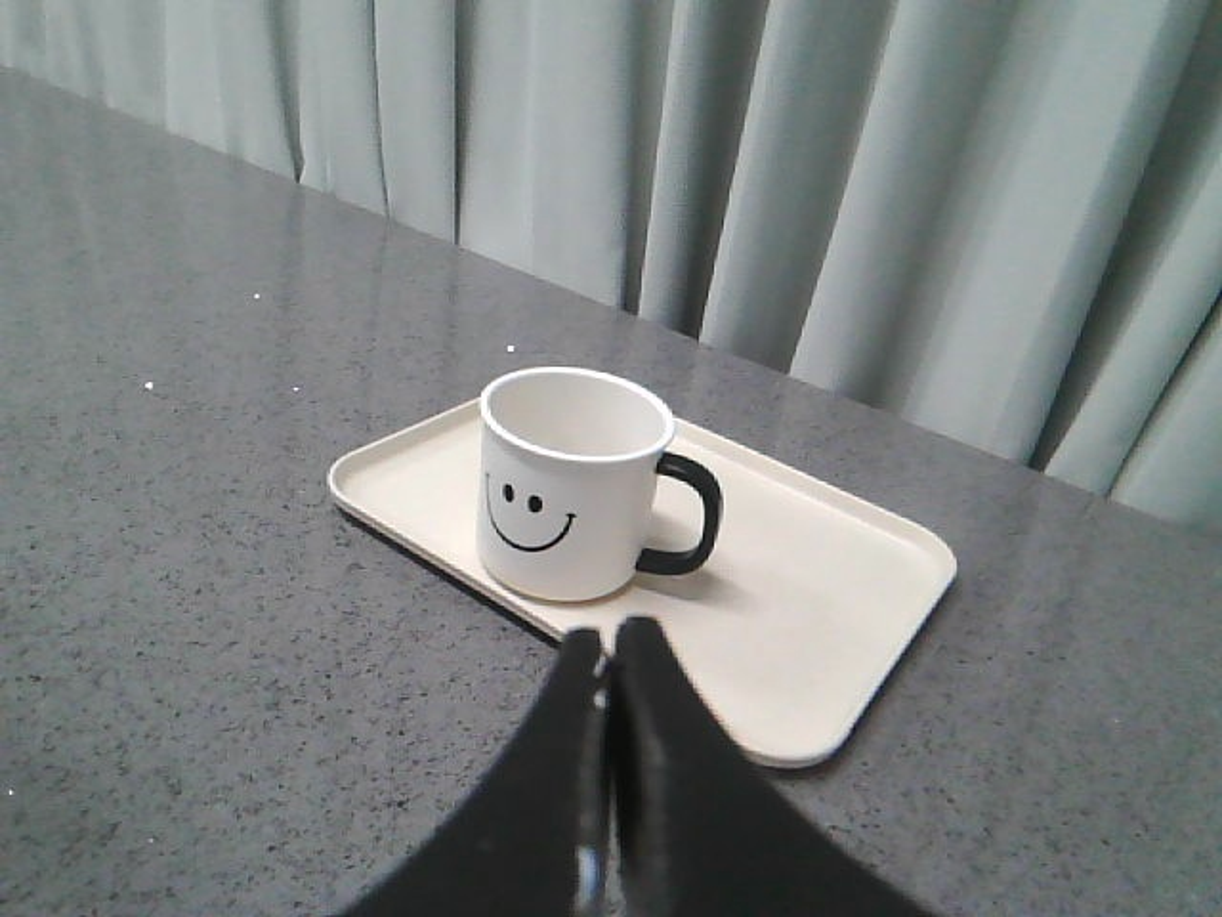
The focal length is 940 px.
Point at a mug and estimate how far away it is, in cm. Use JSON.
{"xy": [575, 440], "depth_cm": 49.6}
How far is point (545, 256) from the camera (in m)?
0.840
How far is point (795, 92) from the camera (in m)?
0.680
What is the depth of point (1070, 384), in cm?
64.9
